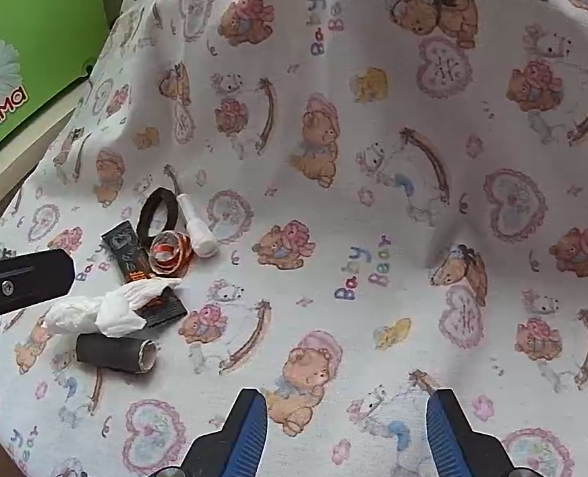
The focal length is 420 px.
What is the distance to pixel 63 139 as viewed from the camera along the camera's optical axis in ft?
1.149

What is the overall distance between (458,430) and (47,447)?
0.636 feet

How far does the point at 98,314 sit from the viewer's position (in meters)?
0.176

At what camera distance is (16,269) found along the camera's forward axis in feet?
0.410

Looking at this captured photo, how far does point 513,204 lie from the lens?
0.587 feet

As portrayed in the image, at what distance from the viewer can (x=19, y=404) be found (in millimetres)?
183

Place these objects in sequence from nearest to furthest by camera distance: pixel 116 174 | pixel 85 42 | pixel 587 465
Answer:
pixel 587 465, pixel 116 174, pixel 85 42

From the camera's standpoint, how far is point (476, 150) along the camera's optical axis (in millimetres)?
177

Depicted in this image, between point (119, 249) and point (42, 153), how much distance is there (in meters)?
0.247

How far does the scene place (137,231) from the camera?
253mm

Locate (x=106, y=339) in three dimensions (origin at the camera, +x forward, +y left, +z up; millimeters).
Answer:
(188, 95, -47)

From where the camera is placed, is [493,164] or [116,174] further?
[116,174]

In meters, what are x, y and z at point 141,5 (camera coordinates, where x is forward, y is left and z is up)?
(0.319, 0.145, 0.216)

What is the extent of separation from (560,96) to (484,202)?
65 mm

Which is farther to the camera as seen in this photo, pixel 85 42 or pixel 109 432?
pixel 85 42

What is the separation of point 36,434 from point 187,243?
138mm

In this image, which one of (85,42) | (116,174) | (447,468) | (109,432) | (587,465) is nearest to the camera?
(447,468)

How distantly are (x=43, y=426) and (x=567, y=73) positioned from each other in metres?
0.295

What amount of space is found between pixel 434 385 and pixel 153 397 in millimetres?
126

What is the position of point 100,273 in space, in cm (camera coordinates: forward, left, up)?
(24.1, 12.2, -1.8)

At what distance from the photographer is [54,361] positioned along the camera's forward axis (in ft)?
0.657

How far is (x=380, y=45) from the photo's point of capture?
167 mm

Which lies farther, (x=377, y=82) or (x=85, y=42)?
(x=85, y=42)
